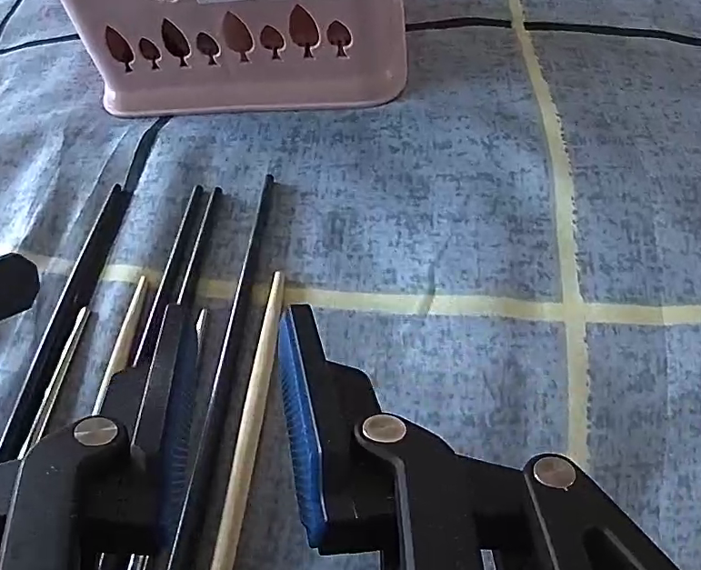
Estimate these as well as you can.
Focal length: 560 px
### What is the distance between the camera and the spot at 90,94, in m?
Depth: 0.254 m.

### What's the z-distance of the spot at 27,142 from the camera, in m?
That's 0.233 m.

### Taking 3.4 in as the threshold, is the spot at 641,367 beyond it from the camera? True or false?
True.

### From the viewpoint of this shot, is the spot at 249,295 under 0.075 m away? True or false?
False.

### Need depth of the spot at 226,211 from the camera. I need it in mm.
The spot at 226,211 sits about 205 mm away.

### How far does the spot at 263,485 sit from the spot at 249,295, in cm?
Estimated: 6.4 cm.

